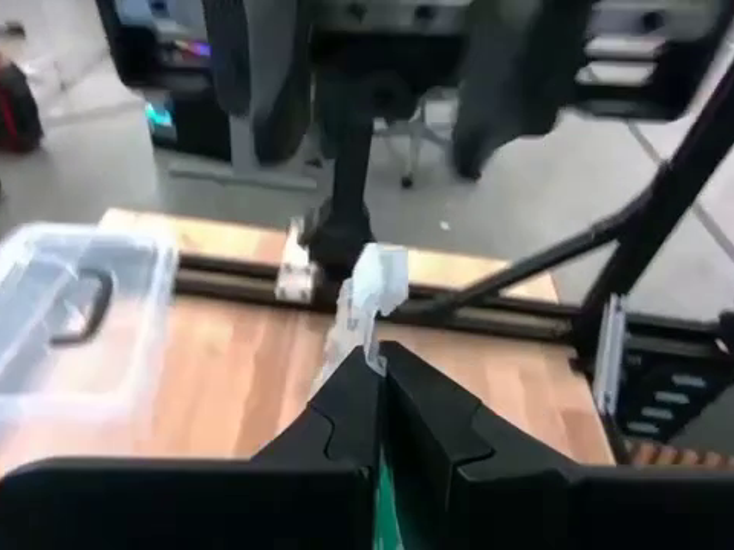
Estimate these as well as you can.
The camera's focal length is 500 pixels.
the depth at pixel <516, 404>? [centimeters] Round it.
approximately 66 centimeters
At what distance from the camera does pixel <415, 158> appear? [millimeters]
approximately 2705 millimeters
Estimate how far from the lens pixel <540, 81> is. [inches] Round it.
approximately 5 inches
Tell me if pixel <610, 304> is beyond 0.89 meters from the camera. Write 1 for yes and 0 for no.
0
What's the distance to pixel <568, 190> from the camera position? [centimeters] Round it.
approximately 270 centimeters
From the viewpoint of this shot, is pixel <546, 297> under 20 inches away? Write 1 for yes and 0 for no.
0
